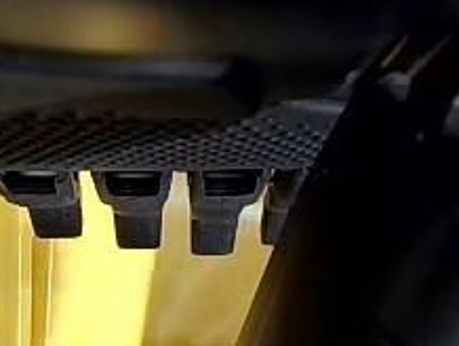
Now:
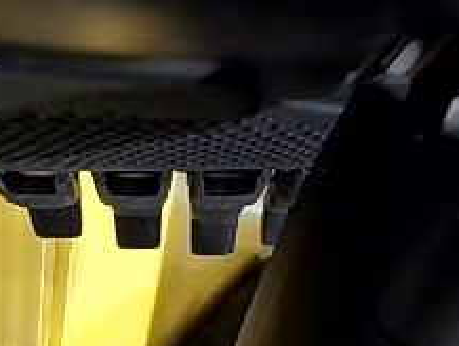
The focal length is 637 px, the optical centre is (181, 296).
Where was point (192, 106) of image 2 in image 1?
on the gripper
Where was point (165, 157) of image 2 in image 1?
on the gripper
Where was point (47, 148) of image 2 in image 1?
on the gripper
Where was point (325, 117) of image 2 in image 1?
on the gripper
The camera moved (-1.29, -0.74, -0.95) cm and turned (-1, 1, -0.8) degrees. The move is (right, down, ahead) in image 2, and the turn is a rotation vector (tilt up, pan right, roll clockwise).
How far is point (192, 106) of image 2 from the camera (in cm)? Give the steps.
In image 1: it moves with the camera, so can't triangulate
Depth ≈ 6.8 cm
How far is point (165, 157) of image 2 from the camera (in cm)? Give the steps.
In image 1: it moves with the camera, so can't triangulate
Depth ≈ 9.7 cm
